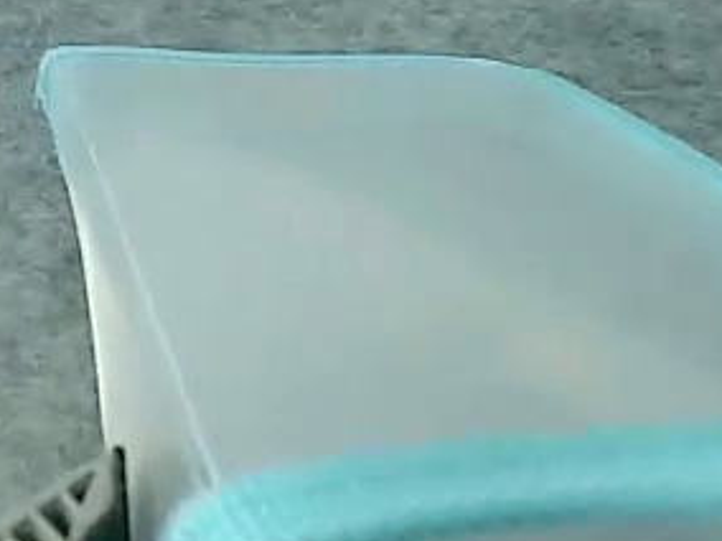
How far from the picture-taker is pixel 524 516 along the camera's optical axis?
114mm

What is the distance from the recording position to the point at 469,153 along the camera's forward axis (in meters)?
0.238

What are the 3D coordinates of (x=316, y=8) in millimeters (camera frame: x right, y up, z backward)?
(-12, 69, -306)

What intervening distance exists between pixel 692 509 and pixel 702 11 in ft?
0.720

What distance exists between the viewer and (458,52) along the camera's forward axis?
298 mm

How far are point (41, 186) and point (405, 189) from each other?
0.091 meters

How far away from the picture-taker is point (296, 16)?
30.4 centimetres

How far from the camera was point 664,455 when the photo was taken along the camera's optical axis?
0.120 meters

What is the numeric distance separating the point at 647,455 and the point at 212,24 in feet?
0.693

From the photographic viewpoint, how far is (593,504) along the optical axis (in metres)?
0.116

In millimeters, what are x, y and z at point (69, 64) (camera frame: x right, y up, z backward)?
(-72, 51, -280)

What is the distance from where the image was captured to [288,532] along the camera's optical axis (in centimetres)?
10.3

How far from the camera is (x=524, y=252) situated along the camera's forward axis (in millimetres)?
219

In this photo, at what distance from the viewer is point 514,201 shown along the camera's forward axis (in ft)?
0.756

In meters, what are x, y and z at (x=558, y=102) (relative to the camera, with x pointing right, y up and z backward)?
(0.043, 0.036, -0.255)
